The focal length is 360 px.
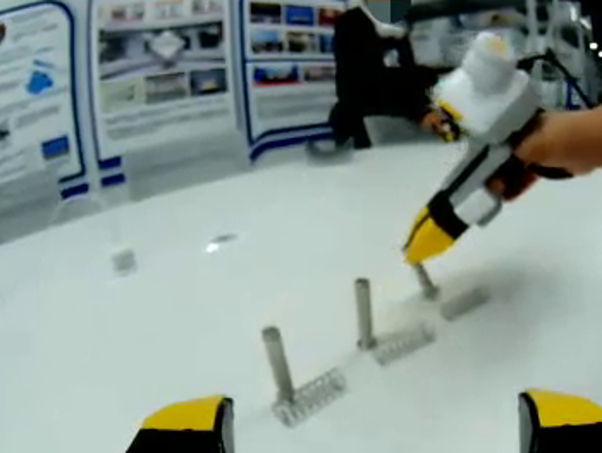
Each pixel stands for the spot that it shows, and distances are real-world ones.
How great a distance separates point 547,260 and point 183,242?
21.18 inches

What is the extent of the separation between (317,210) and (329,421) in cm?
47.8

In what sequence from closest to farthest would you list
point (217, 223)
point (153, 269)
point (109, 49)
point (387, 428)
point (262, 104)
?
point (387, 428)
point (153, 269)
point (217, 223)
point (109, 49)
point (262, 104)

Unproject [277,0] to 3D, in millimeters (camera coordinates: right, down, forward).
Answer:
(-234, -1604, 2268)

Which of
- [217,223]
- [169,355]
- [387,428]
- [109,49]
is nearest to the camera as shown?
[387,428]

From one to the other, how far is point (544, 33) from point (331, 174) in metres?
2.56

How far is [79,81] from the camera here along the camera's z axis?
1.71 meters

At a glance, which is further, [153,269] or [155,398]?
[153,269]

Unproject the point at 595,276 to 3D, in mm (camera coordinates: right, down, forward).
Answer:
(317, 56, 299)

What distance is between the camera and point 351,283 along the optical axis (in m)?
0.38

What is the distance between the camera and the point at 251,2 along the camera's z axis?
2.17 meters

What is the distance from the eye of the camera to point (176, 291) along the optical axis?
1.366 ft

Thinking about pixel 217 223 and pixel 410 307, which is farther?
pixel 217 223

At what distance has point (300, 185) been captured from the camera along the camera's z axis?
35.48 inches

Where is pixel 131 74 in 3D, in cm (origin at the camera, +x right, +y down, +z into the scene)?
(-104.4, -87.7, 188.0)

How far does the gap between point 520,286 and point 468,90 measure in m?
0.21

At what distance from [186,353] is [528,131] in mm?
339

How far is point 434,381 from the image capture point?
226 millimetres

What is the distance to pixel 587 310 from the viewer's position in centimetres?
25.1

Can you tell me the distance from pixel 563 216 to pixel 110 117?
7.156 feet

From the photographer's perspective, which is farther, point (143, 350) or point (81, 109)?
point (81, 109)

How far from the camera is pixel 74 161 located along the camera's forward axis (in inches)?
71.18

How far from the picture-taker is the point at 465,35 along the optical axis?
230.0 cm
